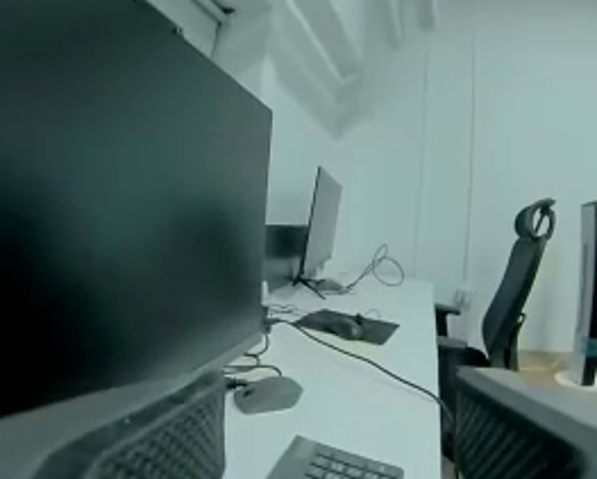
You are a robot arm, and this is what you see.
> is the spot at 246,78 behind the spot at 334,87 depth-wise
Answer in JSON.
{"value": false}
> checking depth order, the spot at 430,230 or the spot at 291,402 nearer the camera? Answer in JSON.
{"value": "spot at 291,402"}
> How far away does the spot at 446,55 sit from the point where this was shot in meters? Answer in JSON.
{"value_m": 1.88}
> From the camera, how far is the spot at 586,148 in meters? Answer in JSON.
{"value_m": 1.57}
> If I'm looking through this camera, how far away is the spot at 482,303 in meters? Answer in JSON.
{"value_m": 1.85}
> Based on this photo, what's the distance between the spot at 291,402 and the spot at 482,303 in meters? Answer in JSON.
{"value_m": 1.73}
